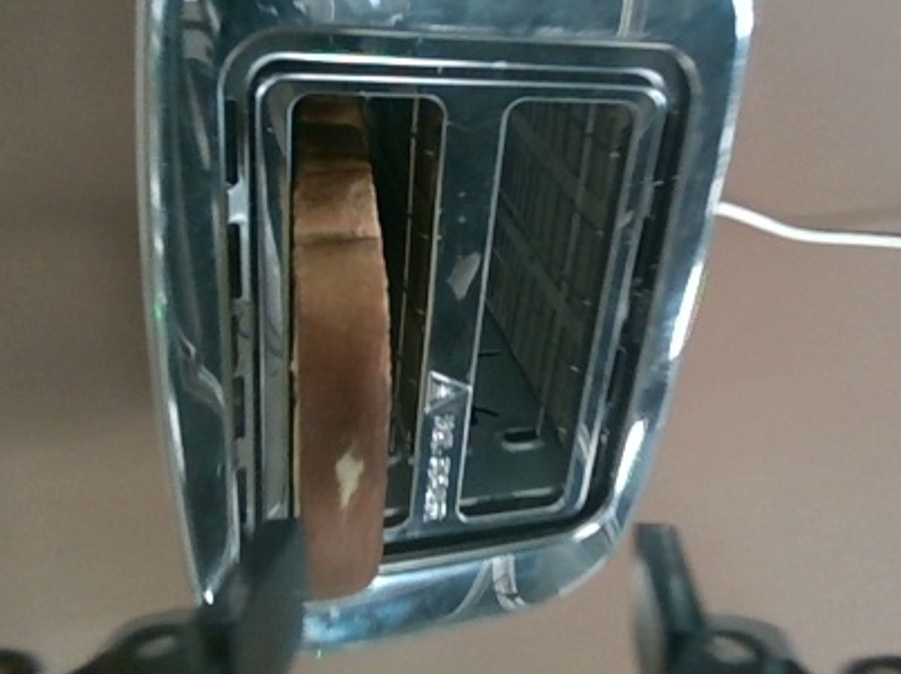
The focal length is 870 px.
Q: What lateral offset separates the darker crust located at column 339, row 345 from the gripper's fingertips (millimeters)?
A: 30 left
Q: What's the forward offset of the darker crust located at column 339, row 345 from the fingertips along the tool axis (millimeters)?
A: 24
Q: I want to point straight at the darker crust located at column 339, row 345. In my camera view, up or down?
A: up
